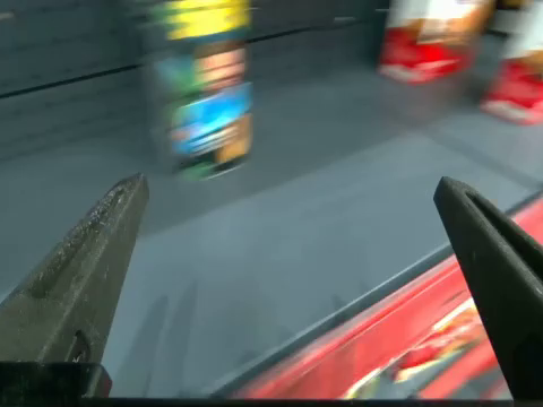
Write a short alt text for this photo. An open gripper faces a grey shelf with blurry, colourful packages on it.
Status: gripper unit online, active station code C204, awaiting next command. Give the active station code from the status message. C204
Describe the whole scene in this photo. Two dark gripper fingers reach in from the left and right edges over a grey shelf-like surface. A blurry, colourful package stands towards the back, and red-and-white packages stand at the upper right. A red strip runs along the front edge of the surface at the lower right.
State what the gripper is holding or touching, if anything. The gripper's fingers are open and nothing is held between them.
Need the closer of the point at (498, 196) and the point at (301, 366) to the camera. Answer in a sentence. I'd say the point at (301, 366).
